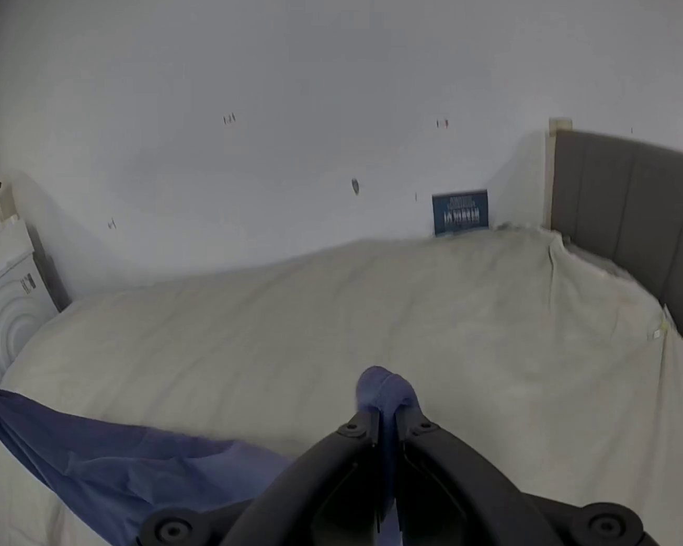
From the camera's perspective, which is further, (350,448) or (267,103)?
(267,103)

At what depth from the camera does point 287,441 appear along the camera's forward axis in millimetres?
346

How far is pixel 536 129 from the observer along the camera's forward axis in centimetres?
70.4

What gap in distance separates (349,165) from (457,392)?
2.245 feet

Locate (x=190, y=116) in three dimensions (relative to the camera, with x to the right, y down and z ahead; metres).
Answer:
(-0.493, -0.482, 0.790)

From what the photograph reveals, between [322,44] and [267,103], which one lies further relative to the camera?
[267,103]

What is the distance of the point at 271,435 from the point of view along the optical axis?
1.180ft

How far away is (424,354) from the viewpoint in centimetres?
42.7

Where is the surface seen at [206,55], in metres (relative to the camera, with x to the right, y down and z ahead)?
(-0.438, -0.650, 0.697)

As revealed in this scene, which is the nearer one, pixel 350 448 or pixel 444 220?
pixel 350 448

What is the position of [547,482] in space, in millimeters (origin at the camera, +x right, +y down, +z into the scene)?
(202, 220, 203)

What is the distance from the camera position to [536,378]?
1.050 ft

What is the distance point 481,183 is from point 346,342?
648 mm

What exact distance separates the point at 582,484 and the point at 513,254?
1.763ft

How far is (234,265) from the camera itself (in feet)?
3.310

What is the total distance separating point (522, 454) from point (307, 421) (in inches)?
10.73

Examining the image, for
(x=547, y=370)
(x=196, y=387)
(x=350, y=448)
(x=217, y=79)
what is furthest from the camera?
(x=217, y=79)

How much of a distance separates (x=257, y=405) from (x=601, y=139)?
2.787ft

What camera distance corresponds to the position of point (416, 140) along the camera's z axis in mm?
777

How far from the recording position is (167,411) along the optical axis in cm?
42.4

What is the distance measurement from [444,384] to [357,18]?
2.959ft

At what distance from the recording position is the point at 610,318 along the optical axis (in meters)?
0.348

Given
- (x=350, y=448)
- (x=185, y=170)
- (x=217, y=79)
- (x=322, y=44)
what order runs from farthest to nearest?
(x=185, y=170) → (x=217, y=79) → (x=322, y=44) → (x=350, y=448)
